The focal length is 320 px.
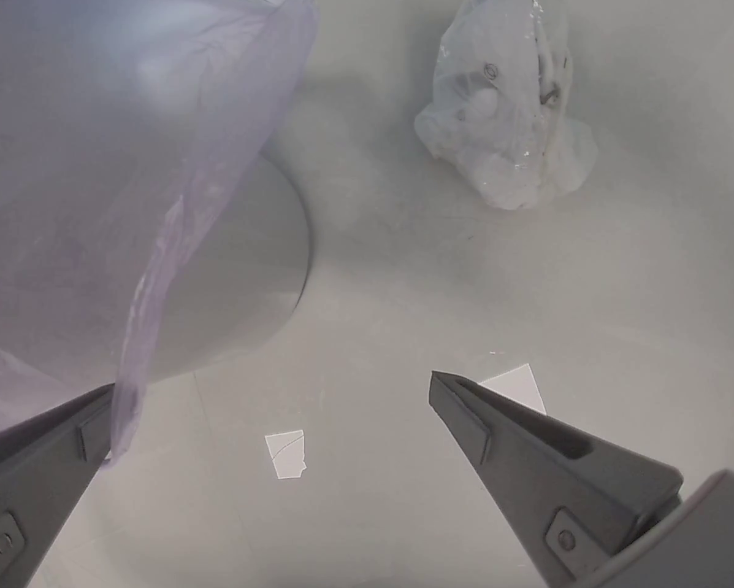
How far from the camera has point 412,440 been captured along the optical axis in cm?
22.1

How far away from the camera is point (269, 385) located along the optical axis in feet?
0.835

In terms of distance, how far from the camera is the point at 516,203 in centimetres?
18.1

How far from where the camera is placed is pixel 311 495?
0.795 ft

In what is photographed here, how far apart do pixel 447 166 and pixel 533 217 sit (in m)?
0.067

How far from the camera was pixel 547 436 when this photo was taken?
0.067 m

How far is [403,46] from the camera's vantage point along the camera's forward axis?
0.218 meters

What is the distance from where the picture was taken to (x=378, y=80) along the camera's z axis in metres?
0.226

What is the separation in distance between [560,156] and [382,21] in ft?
0.662

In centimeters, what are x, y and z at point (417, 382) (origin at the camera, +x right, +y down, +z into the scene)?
(3.5, 6.0, 22.1)

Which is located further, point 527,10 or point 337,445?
point 337,445

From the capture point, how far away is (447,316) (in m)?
0.215

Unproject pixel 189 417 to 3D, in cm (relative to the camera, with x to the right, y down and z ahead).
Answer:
(-17.1, 13.2, 28.2)

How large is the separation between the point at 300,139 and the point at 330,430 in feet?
0.791

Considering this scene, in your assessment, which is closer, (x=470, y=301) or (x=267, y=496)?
(x=470, y=301)

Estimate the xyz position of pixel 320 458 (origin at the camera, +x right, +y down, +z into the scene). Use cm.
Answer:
(-3.1, 13.1, 24.1)

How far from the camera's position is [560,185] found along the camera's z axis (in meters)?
0.167

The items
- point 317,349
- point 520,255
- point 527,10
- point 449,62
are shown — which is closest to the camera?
point 527,10

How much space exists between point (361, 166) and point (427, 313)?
0.119 m

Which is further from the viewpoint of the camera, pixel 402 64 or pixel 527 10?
pixel 402 64

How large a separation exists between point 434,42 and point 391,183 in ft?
0.421

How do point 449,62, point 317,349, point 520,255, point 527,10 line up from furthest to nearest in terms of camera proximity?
point 317,349, point 520,255, point 449,62, point 527,10

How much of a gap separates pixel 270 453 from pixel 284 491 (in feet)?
0.119
